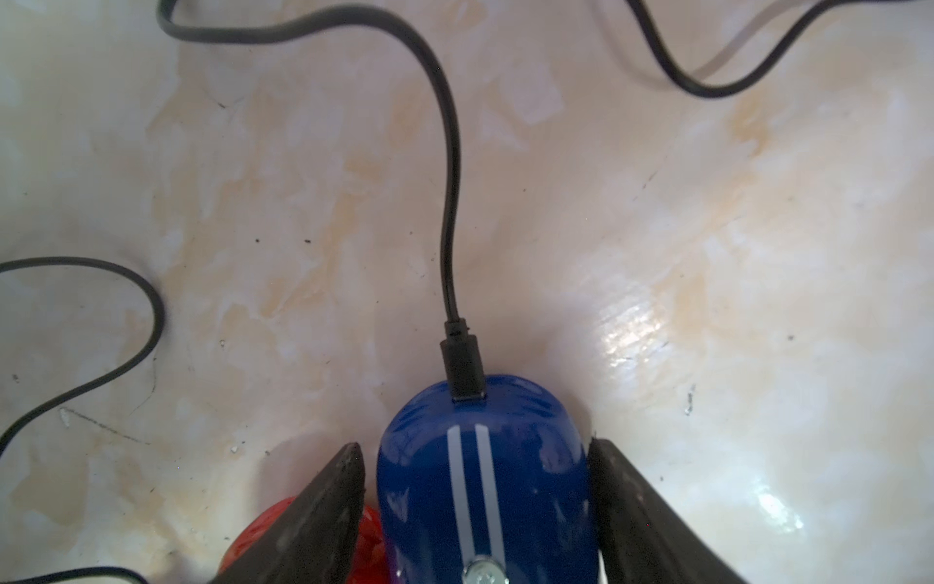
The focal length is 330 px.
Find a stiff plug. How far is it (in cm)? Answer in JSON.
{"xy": [462, 364], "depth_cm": 8.6}
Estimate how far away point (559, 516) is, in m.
0.076
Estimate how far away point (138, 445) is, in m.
0.118
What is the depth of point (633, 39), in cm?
8.3
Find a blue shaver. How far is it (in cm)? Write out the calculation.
Position in the image: (526, 485)
Edges: (377, 479), (589, 479)
Apparent size = 589 - 377 = 212 px
Physical size ~ 5.3 cm
Distance = focal length * physical size / apparent size = 330 * 5.3 / 212 = 8.2 cm
